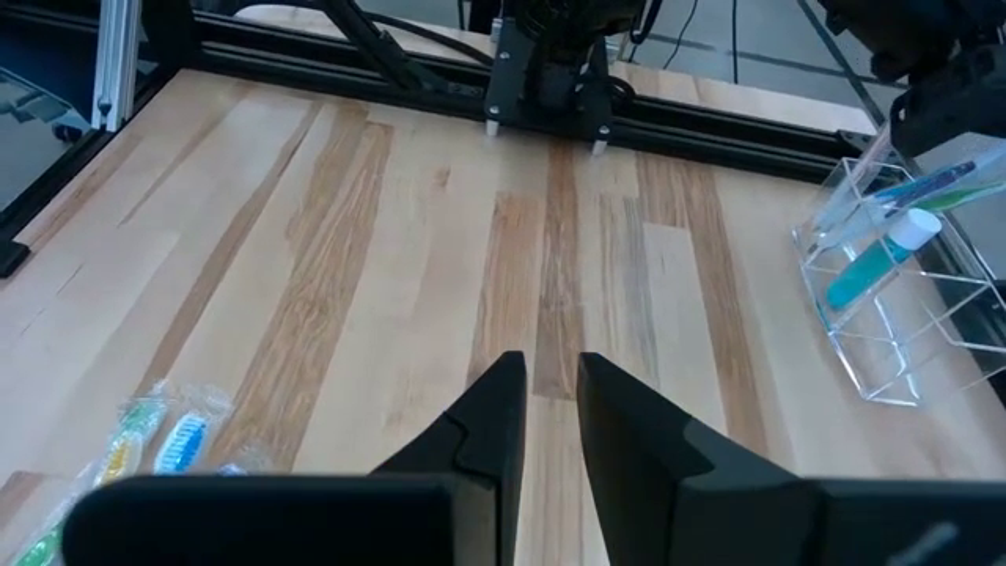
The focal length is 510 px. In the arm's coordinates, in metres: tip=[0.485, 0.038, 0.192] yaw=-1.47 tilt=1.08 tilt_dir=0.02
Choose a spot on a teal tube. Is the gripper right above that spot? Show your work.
Teal tube: at (865, 269)
Where the gripper would land: below the picture
Offset right in the picture ≈ 0.290 m
Offset up in the picture ≈ 0.207 m
Picture right, in the arm's axes = (cos(yaw), sin(yaw)) = (cos(-1.47), sin(-1.47)) = (0.101, -0.995)
Picture up, in the arm's axes = (-sin(yaw), cos(yaw)) = (0.995, 0.101)
Move = offset right × picture right + offset up × picture up = 0.290 × (0.101, -0.995) + 0.207 × (0.995, 0.101) = (0.235, -0.268) m
Goal = tip + move = (0.485, 0.038) + (0.235, -0.268) = (0.720, -0.230) m
Distance to move = √(0.235² + (-0.268)²) = 0.356 m
Lined up (within 0.02 m)? 0.356 ≥ 0.02, so no
